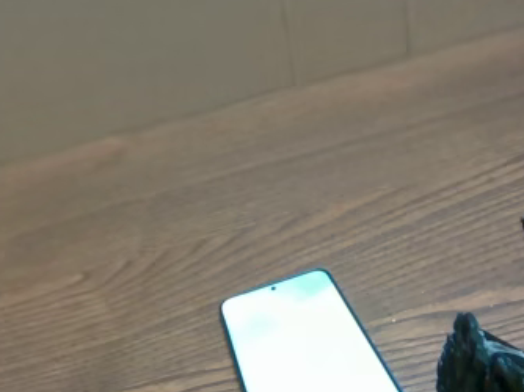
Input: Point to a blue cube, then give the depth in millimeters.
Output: This image doesn't seem to have a blue cube in it.
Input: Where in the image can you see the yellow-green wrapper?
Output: The camera can't see the yellow-green wrapper from here.
